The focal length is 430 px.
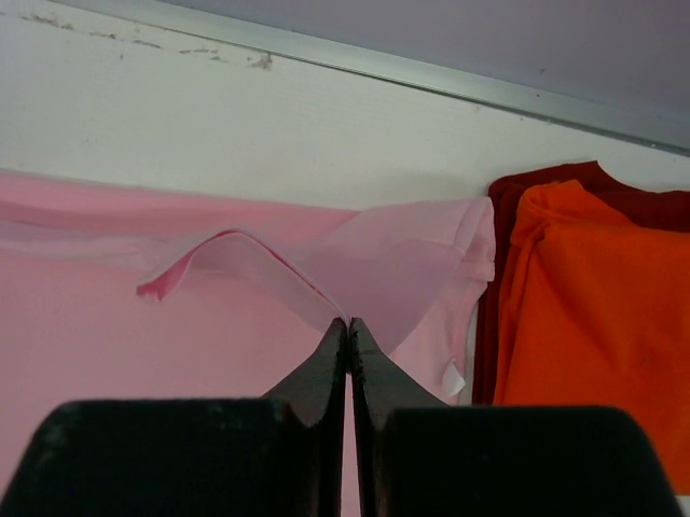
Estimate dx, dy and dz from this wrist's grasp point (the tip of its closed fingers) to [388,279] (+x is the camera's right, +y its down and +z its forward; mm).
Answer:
(28, -7, 173)

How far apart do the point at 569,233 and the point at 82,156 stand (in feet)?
1.119

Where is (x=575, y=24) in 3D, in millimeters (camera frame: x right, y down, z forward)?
(151, -164, 285)

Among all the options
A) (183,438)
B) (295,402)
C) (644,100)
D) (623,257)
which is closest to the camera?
(183,438)

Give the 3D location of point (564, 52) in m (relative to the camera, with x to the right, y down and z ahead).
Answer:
(0.156, -0.158, 0.311)

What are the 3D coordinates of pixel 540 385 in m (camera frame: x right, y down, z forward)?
(0.128, 0.082, 0.289)

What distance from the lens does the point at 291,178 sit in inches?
12.65

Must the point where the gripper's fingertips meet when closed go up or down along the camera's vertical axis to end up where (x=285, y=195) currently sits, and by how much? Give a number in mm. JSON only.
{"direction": "up", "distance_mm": 71}

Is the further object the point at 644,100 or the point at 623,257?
the point at 644,100

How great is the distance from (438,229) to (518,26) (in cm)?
15.2

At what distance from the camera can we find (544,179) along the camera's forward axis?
1.069 ft

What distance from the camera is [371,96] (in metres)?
0.326

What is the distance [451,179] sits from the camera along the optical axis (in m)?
0.335

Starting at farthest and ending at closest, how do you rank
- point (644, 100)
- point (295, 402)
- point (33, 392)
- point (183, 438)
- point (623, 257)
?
1. point (644, 100)
2. point (33, 392)
3. point (623, 257)
4. point (295, 402)
5. point (183, 438)

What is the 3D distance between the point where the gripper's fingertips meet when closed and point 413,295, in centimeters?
17.6

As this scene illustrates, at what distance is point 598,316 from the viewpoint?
0.935 feet

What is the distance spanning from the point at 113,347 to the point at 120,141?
0.151m

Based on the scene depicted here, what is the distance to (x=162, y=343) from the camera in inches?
12.39

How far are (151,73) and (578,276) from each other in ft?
1.089

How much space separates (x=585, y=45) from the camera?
302mm

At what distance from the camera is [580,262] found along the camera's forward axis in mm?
272

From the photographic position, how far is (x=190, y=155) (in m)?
0.313

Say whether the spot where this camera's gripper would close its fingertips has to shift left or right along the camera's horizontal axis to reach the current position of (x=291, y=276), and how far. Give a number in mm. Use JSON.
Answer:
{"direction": "left", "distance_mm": 45}

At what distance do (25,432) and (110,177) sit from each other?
0.646ft

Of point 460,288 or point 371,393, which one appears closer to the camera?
point 371,393

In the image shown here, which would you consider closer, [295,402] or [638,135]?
[295,402]

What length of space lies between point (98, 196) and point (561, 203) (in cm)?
32.9
